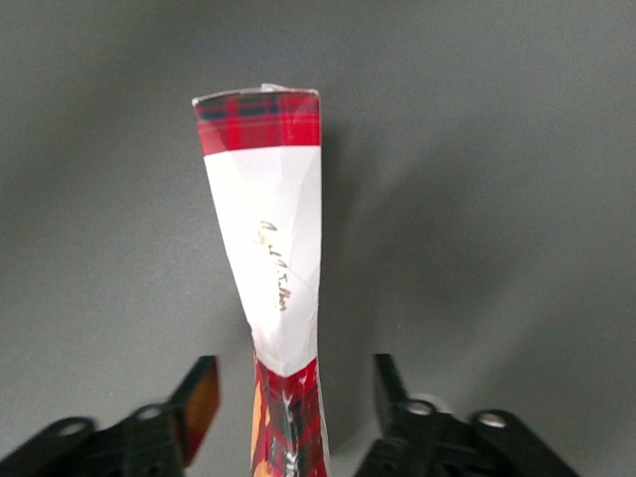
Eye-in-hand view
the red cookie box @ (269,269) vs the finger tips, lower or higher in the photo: Higher.
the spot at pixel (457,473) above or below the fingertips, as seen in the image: Below.
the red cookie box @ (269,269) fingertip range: 59 mm.
